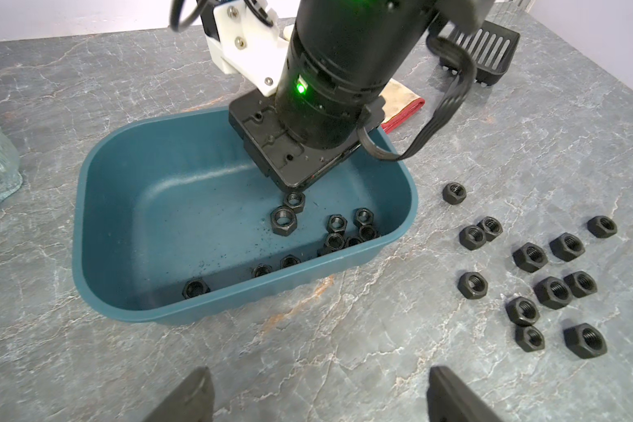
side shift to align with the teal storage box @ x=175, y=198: 5 inches to the left.
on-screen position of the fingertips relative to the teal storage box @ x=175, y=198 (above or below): Below.
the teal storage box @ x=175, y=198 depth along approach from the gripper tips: 8 inches.
